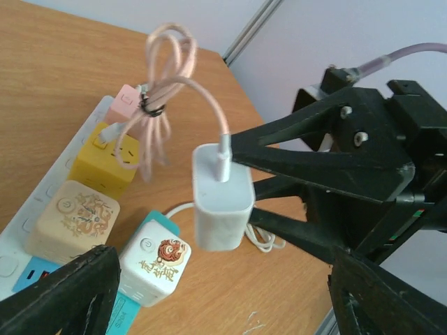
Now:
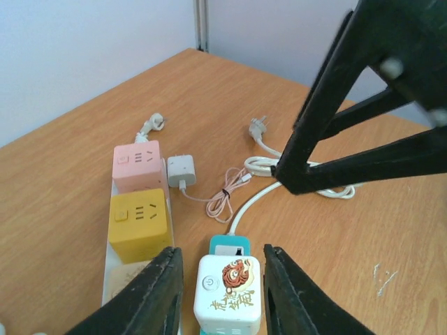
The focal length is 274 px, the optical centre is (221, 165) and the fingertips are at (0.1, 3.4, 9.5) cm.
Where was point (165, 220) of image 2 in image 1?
[134, 172]
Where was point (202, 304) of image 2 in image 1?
[133, 258]
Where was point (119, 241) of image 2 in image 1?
[86, 161]
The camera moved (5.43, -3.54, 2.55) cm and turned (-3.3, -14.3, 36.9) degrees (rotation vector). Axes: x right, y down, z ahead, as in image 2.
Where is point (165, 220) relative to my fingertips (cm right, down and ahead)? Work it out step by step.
Match in image 1: (134, 172)
Lens distortion: small
Corrected for the turn = (134, 172) rotated by (3.3, 14.3, -36.9) degrees = (217, 185)
Disparity in x = 217 - 165 = 52 px
Pixels from centre = 217 - 221 = -4 px
Depth = (focal length × move right - pixels from centre × move ahead) / disparity = (274 × 5.43 - (-4) × 2.55) / 52 = (1487.82 - (-10.2)) / 52 = 1498.02 / 52 = 28.8 cm
Right of the camera = (x - centre x) × depth / focal length = (165 - 221) × 28.8 / 274 = -5.9 cm
Down from the camera = (y - centre y) × depth / focal length = (220 - 165) × 28.8 / 274 = 5.8 cm
Offset = (right, down, depth) - fingertips = (-5.9, 5.8, 28.8) - (0.1, 3.4, 9.5) = (-6.0, 2.4, 19.3) cm
Would closing now pinch that exact spot? no
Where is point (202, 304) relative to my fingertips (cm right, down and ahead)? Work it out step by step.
Match in image 1: (133, 258)
Lens distortion: small
Corrected for the turn = (133, 258) rotated by (3.3, 14.3, -36.9) degrees = (265, 252)
Disparity in x = 265 - 202 = 63 px
Pixels from centre = 265 - 221 = 44 px
Depth = (focal length × move right - pixels from centre × move ahead) / disparity = (274 × 5.43 - 44 × 2.55) / 63 = (1487.82 - 112.2) / 63 = 1375.62 / 63 = 21.8 cm
Right of the camera = (x - centre x) × depth / focal length = (202 - 221) × 21.8 / 274 = -1.5 cm
Down from the camera = (y - centre y) × depth / focal length = (304 - 165) × 21.8 / 274 = 11.1 cm
Offset = (right, down, depth) - fingertips = (-1.5, 11.1, 21.8) - (0.1, 3.4, 9.5) = (-1.6, 7.7, 12.3) cm
Would closing now pinch that exact spot? no
